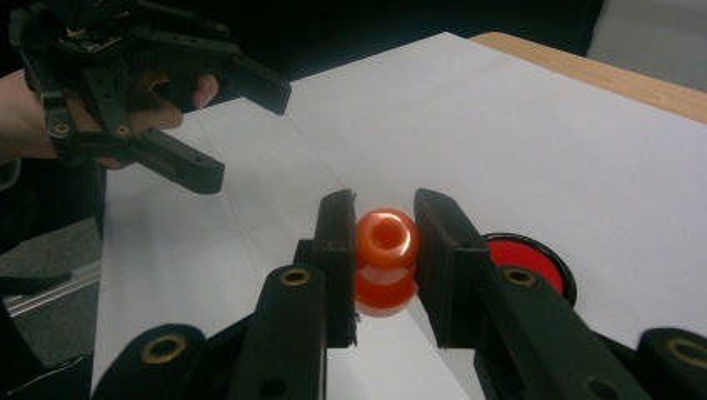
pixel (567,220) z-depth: 25.4cm
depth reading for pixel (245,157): 36.8cm
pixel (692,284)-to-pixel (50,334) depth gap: 81.3cm
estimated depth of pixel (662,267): 21.6cm
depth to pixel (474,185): 29.3cm
